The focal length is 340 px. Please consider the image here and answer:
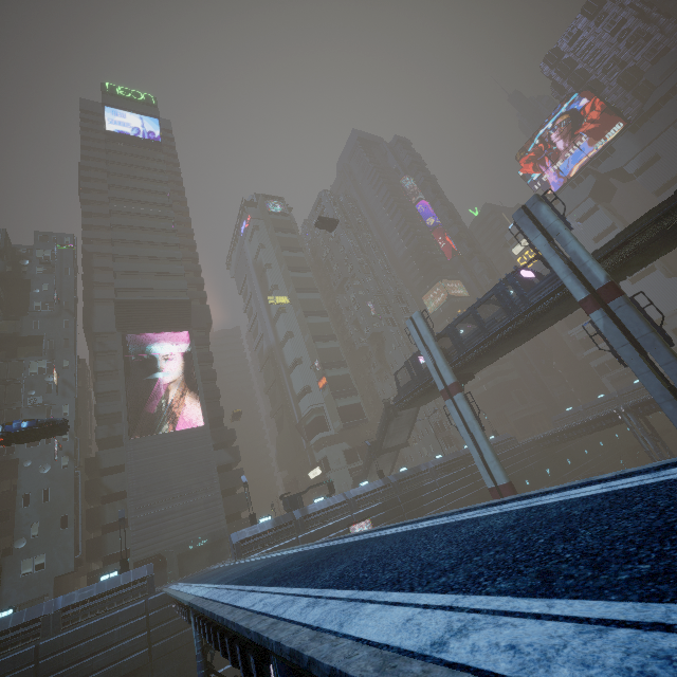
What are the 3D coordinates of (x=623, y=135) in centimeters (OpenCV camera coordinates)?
(6043, -4294, 7175)

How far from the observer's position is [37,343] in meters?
42.8

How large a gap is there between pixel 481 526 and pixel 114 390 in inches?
1961

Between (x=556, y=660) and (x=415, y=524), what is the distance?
22.9 feet

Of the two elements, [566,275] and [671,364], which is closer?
[671,364]

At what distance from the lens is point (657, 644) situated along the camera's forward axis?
1.43 metres

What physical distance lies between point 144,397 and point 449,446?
5582 cm

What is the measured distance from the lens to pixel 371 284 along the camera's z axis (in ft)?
257

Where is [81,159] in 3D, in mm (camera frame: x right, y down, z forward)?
(-47624, -33288, 62844)

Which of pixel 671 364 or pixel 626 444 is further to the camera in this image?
pixel 626 444

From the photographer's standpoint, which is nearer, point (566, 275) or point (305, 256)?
point (566, 275)

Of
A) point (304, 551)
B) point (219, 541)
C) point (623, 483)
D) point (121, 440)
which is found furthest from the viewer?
point (121, 440)

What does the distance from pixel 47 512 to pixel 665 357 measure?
171ft

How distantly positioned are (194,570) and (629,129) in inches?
4269

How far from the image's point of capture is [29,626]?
71.5ft

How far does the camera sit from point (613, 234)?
74438mm

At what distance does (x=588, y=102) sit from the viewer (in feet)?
251

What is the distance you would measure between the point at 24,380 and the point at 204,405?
1954 cm

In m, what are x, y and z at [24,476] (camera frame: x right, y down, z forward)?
(-32.00, 14.08, 34.53)

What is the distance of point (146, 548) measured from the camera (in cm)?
3444

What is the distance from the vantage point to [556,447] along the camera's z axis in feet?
174

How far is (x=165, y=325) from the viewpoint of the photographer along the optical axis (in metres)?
47.7

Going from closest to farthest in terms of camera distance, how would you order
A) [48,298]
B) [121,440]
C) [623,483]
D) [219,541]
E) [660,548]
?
[660,548] < [623,483] < [219,541] < [121,440] < [48,298]
